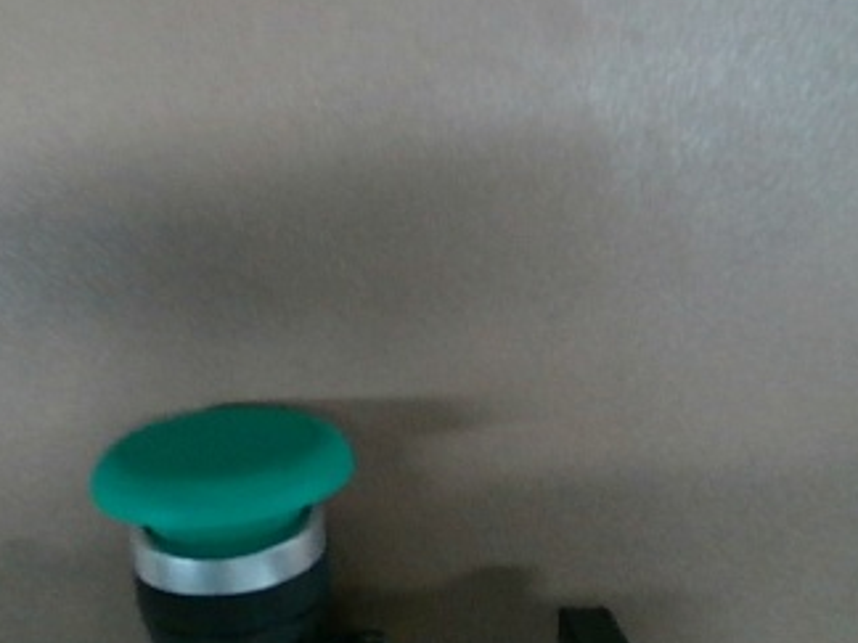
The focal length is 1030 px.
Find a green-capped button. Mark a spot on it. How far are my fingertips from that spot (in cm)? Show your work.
Where the fingertips would meet: pixel (259, 631), depth ≈ 16.4 cm
Green-capped button: pixel (223, 480), depth ≈ 14.4 cm
Ahead = object depth - fingertip depth = 14.4 - 16.4 = -2.0 cm
Right of the fingertips ≈ -0.4 cm
Down from the fingertips ≈ -2.9 cm
Distance = √(ahead² + right² + down²) = √((-2.0)² + (-0.4)² + (-2.9)²) = 3.5 cm
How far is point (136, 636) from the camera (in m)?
0.178
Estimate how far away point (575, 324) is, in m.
0.161
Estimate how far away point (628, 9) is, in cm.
15.5
